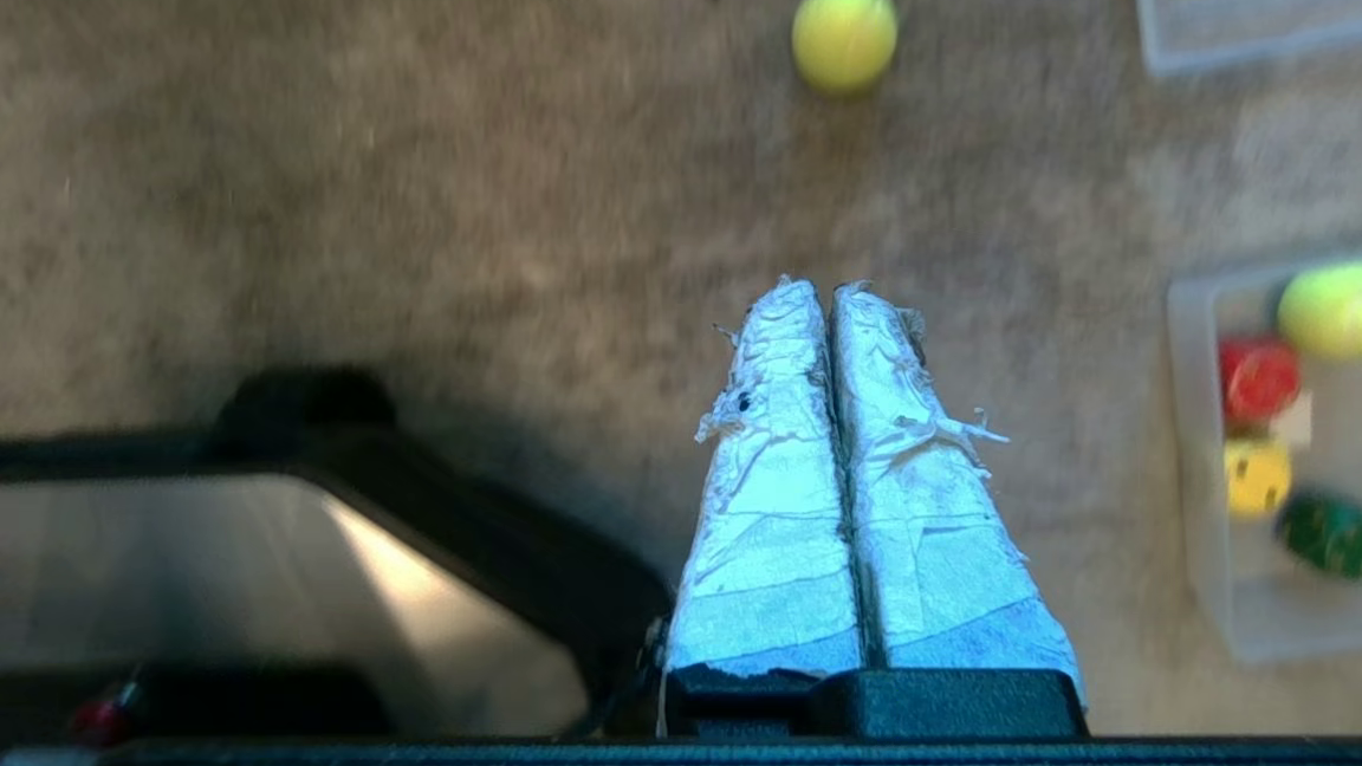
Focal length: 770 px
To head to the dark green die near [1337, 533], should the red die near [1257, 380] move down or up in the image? down
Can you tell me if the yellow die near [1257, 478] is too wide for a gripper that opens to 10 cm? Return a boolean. false
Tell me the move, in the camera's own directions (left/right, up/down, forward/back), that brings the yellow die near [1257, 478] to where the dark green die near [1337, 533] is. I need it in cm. right: 6 cm / down: 4 cm / forward: 1 cm
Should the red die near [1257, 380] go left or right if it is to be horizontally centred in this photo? left
